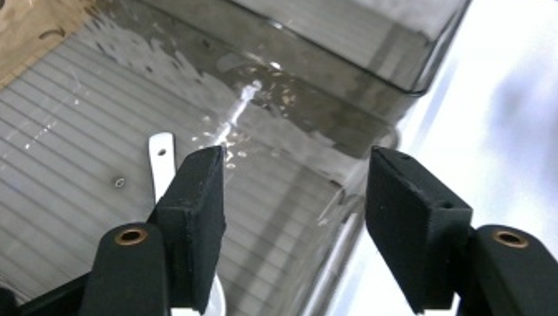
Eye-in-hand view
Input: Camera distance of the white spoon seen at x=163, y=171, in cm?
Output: 21.6 cm.
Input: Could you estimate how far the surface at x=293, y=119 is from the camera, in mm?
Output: It's 213 mm away.
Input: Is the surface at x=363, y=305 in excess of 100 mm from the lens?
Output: Yes
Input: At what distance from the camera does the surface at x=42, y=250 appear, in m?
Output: Roughly 0.197 m.
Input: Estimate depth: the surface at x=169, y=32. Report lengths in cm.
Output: 20.4 cm from the camera.
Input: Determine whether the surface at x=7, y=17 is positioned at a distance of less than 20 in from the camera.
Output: Yes
